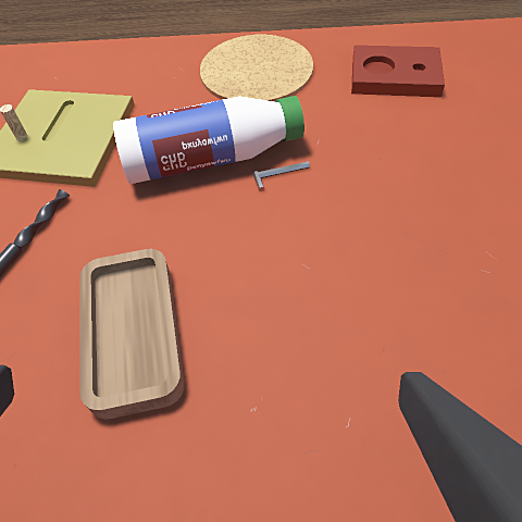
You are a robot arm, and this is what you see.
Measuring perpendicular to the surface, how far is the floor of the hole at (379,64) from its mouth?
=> 0.6 cm
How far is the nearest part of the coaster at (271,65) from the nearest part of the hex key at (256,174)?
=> 7.6 cm
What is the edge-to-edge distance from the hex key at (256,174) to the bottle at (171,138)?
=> 1.0 cm
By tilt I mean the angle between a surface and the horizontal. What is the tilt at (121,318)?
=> 0 deg
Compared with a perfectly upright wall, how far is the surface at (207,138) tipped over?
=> 35 deg
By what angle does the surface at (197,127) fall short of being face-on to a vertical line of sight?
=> 33 deg
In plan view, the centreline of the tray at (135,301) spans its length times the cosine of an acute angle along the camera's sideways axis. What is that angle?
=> 78 deg
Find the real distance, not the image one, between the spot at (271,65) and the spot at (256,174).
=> 13.2 cm
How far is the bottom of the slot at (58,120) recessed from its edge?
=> 0.4 cm
